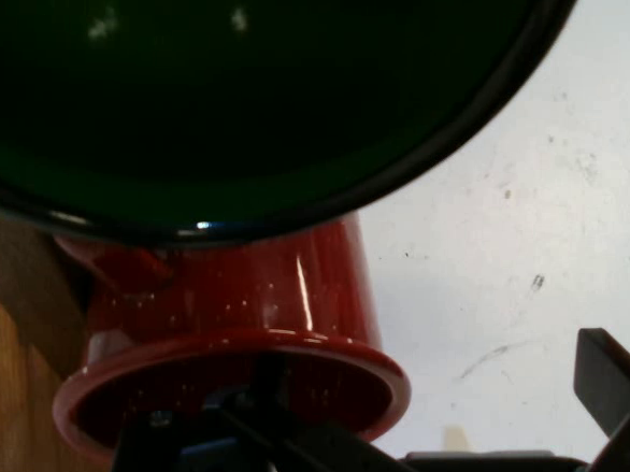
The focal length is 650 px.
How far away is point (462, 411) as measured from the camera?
0.917ft

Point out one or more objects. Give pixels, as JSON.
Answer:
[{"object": "green mug", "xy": [244, 88]}]

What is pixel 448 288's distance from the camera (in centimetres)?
30.8

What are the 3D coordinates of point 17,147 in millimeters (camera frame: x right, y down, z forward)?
(-42, -12, 92)

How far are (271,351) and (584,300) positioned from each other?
0.674ft

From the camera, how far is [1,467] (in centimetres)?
24.8

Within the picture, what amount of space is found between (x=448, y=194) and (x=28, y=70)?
266 mm

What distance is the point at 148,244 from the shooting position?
0.327ft

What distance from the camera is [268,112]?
99 mm

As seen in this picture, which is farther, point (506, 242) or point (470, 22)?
point (506, 242)

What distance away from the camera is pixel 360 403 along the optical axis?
21.4 centimetres

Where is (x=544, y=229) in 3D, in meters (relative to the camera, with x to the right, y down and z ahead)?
(0.114, -0.003, 0.326)

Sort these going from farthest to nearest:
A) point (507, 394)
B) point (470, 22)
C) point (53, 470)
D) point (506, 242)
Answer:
point (506, 242) → point (507, 394) → point (53, 470) → point (470, 22)

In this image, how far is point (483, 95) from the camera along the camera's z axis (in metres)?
0.084

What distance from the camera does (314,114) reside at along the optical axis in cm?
9.8

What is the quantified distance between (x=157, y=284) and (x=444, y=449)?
163 millimetres

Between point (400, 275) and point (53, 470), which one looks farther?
point (400, 275)

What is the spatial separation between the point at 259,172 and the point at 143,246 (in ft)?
0.070
